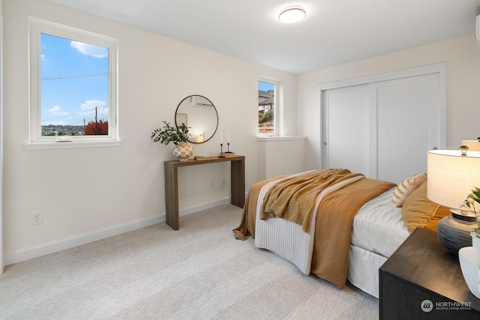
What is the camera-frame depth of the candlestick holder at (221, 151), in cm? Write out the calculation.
Opposite edges: (220, 143), (222, 157)
True span across the view ~ 23.1 cm
Span in the image = sqrt((222 - 220)**2 + (157 - 143)**2) = 14 px
Focal length ~ 240 px
Depth = focal length * true span / span in the image = 240 * 23.1 / 14 = 396.0 cm
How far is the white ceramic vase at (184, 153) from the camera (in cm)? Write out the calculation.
Opposite edges: (173, 152), (193, 152)
True span across the view ~ 26.4 cm
Span in the image = 193 - 173 = 20 px
Depth = focal length * true span / span in the image = 240 * 26.4 / 20 = 316.8 cm
